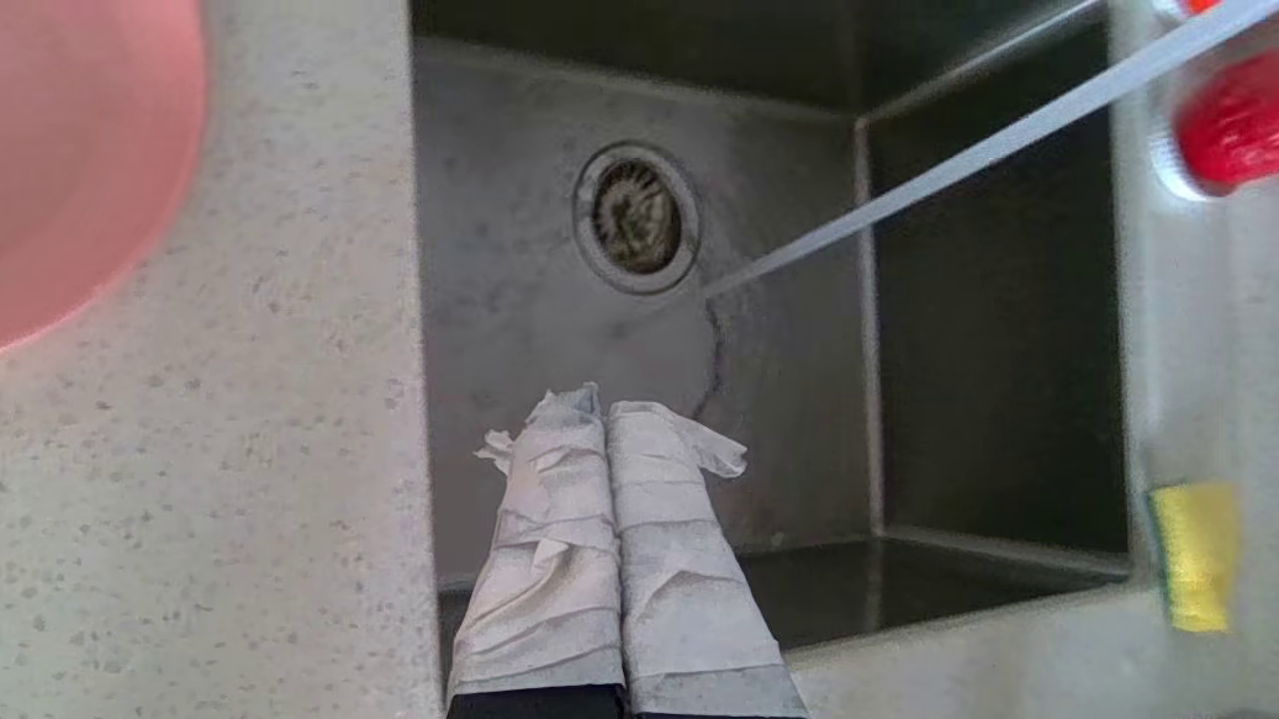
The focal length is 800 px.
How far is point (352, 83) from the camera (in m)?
0.302
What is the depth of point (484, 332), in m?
0.565
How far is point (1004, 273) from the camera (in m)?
0.611
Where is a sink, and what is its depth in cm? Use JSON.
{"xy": [516, 284], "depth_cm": 57.6}
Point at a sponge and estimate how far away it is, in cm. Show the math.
Location: (1193, 554)
Opposite edges: (1192, 483), (1211, 631)
Apparent size = sqrt((1211 - 1192)^2 + (631 - 483)^2) = 149 px
True size ≈ 9.6 cm
Distance = focal length * true size / apparent size = 800 * 9.6 / 149 = 51.5 cm
